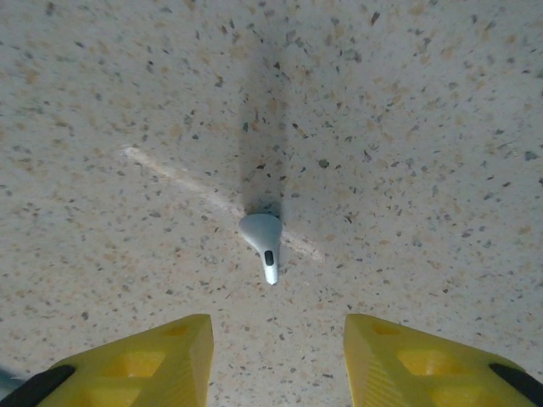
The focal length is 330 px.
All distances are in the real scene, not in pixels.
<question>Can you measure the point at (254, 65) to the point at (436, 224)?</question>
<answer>8.9 centimeters.</answer>
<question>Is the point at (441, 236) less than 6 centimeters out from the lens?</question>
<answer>No.</answer>
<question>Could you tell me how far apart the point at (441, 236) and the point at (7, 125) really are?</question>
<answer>17.2 centimeters.</answer>
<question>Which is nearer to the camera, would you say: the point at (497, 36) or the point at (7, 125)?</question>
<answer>The point at (497, 36).</answer>
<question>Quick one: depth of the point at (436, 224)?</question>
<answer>12.7 centimeters.</answer>
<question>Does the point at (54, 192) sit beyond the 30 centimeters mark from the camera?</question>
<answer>No.</answer>
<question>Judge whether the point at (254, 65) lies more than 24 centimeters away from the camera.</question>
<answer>No.</answer>
